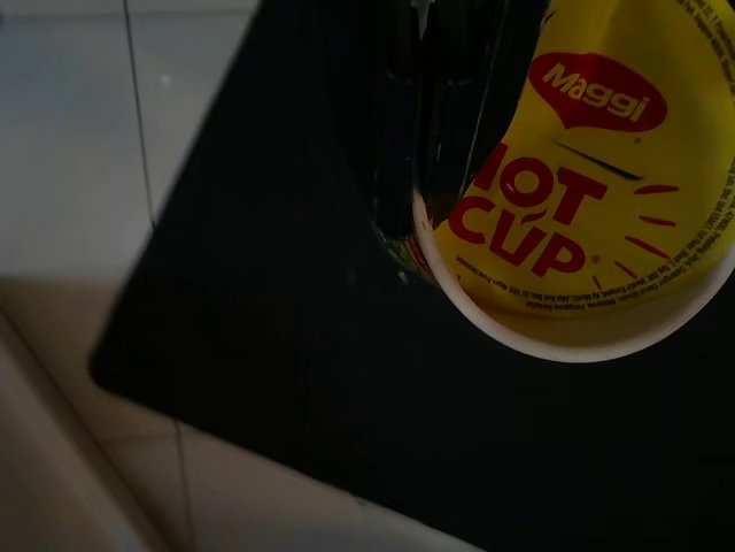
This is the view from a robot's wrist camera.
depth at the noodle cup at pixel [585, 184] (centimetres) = 12.0
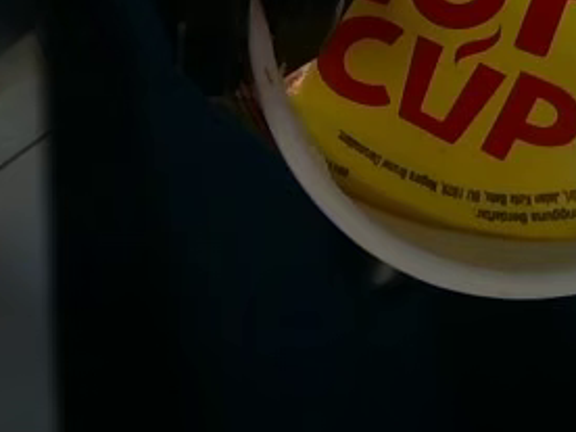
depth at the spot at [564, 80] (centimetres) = 11.9
